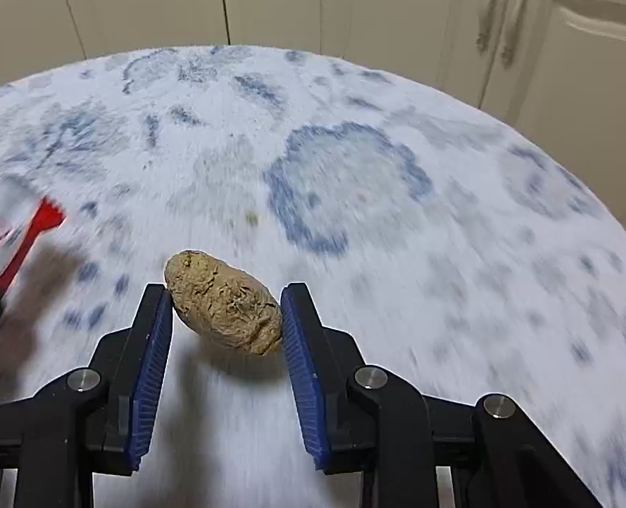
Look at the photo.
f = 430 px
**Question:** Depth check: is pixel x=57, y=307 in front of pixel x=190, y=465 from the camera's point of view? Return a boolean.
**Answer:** False

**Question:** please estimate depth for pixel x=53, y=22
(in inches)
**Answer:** 30.2 inches or so.

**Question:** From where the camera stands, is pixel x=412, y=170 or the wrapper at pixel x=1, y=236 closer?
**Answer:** It looks like the wrapper at pixel x=1, y=236 is nearer.

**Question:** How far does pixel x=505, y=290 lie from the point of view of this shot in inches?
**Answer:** About 6.3 inches from the camera.

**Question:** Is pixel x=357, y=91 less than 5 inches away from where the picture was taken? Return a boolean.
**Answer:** False

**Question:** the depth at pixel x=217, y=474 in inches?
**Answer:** Roughly 4.8 inches from the viewpoint.

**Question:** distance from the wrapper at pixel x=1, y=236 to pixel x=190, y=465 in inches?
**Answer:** ~3.9 inches

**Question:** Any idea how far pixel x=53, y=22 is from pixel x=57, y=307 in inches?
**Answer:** Around 38.1 inches, point to point.

